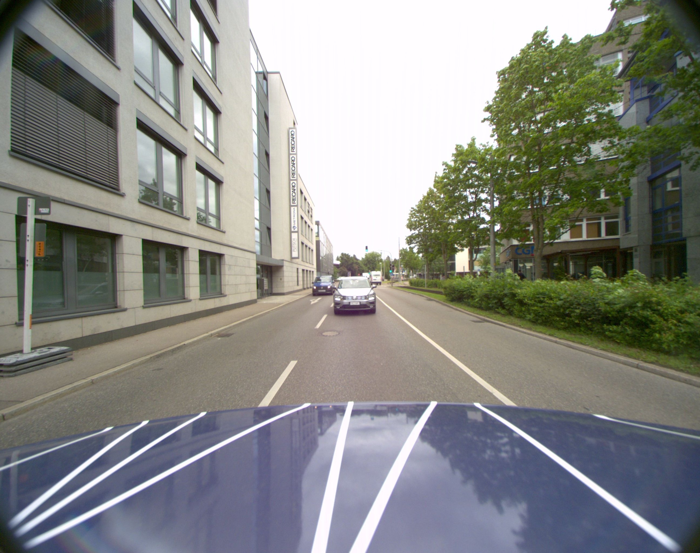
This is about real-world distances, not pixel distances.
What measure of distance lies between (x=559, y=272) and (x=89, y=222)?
80.4 ft

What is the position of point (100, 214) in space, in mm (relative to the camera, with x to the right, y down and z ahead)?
(-6193, -1601, 6073)

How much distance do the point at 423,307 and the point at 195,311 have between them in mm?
10887

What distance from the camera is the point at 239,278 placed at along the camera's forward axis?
1348 cm

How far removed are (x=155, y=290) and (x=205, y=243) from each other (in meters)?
3.04

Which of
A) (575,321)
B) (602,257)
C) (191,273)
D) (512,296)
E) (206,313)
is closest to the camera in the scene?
(575,321)

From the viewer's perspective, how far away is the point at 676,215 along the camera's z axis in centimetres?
1248

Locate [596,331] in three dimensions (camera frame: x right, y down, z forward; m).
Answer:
(5.47, 1.18, 5.50)

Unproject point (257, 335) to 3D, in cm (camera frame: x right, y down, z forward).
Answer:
(-295, 176, 773)

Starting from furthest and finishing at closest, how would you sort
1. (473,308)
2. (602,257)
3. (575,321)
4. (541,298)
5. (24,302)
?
1. (602,257)
2. (473,308)
3. (541,298)
4. (575,321)
5. (24,302)

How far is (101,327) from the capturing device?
19.7 feet

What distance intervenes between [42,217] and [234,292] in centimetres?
879

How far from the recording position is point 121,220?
665 centimetres

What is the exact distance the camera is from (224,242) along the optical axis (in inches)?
472

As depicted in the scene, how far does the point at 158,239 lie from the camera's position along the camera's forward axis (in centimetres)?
788

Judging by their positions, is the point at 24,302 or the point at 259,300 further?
the point at 259,300

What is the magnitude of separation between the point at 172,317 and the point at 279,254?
14.8 meters

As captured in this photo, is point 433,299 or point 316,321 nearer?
point 316,321

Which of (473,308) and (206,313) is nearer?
(206,313)

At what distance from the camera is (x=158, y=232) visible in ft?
25.8

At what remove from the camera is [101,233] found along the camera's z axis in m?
6.09

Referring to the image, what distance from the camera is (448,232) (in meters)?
28.0

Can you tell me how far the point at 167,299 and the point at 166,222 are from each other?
2.63 metres
